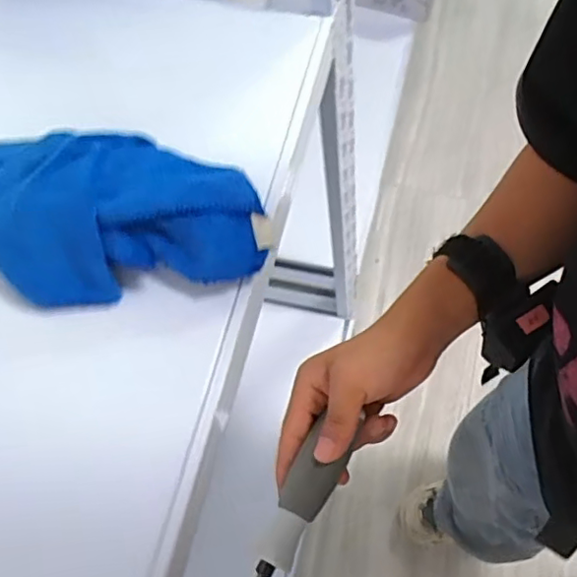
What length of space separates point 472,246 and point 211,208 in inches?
7.78

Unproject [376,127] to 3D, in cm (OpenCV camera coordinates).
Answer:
(25.2, -43.5, 166.9)

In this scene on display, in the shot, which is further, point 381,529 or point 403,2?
point 403,2

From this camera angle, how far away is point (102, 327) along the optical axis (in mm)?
497

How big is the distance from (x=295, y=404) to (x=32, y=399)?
216mm

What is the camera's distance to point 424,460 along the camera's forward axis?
4.277 feet

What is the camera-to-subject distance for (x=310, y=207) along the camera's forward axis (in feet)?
4.051

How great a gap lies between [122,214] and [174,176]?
0.153 ft

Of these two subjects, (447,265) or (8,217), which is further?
(8,217)

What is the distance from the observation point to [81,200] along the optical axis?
0.469 metres

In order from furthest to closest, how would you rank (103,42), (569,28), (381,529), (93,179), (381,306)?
(381,306) → (381,529) → (103,42) → (93,179) → (569,28)

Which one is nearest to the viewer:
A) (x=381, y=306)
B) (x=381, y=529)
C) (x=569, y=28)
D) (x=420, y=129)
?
(x=569, y=28)

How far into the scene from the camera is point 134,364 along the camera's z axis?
0.498 metres

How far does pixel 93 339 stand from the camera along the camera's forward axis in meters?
0.494

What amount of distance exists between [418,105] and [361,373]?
1451mm

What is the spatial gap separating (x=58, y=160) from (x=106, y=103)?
0.227 metres

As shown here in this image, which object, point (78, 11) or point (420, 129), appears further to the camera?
point (420, 129)

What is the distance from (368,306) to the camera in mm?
1420

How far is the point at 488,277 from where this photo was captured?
398mm

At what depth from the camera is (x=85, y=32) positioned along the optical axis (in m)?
0.649

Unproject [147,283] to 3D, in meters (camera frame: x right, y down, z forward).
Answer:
(-0.107, -0.003, 0.503)

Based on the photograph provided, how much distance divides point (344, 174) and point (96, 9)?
0.378 meters

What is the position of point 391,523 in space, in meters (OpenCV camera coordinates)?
(0.231, 0.515, 1.286)
